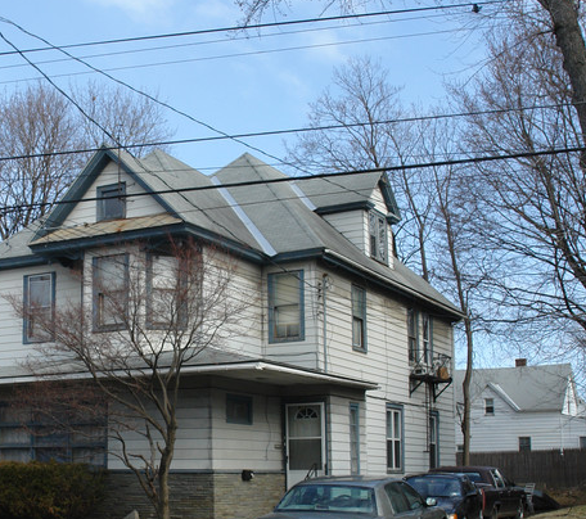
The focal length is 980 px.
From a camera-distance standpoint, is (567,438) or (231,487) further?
(567,438)

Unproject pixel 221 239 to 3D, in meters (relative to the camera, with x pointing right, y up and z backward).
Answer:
(-1.55, 0.43, -21.20)

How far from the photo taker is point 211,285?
19.7m

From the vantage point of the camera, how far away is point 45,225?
22821mm

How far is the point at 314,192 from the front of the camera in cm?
2847

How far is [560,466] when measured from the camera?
40943 mm

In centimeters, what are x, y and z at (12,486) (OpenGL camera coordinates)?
(-558, -451, -1888)

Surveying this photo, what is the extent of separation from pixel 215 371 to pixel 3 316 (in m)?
7.31

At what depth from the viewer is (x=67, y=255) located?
2236 cm

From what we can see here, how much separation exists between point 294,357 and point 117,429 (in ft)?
15.3

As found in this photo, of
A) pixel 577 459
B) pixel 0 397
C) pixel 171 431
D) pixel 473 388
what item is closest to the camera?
pixel 171 431

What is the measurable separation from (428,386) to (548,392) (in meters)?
34.0

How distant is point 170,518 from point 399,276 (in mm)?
11766

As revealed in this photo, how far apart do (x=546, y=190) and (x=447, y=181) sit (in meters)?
6.77

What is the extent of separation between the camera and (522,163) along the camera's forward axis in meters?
24.9

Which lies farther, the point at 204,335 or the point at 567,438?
the point at 567,438

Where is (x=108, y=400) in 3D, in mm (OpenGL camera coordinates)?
(-3747, -2861, -19586)

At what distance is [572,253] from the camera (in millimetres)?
26783

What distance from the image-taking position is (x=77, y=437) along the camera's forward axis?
2125 cm

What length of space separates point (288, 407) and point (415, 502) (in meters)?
8.20

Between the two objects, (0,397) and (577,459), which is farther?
(577,459)

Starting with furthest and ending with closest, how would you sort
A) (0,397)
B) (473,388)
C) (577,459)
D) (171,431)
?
(473,388), (577,459), (0,397), (171,431)

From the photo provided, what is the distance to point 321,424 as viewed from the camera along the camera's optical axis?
2275 centimetres
